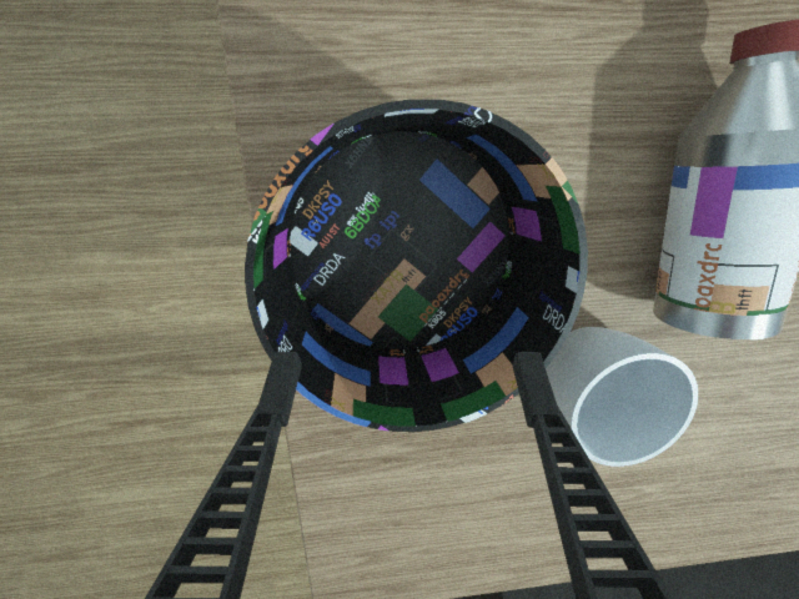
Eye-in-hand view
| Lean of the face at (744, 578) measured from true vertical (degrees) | 0 degrees |
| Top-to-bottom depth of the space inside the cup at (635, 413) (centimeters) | 5.2 cm |
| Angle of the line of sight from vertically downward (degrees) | 20 degrees |
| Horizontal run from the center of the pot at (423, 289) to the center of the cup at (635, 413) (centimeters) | 16.6 cm |
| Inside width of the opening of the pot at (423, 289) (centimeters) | 14.4 cm |
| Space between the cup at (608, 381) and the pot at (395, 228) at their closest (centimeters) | 5.1 cm |
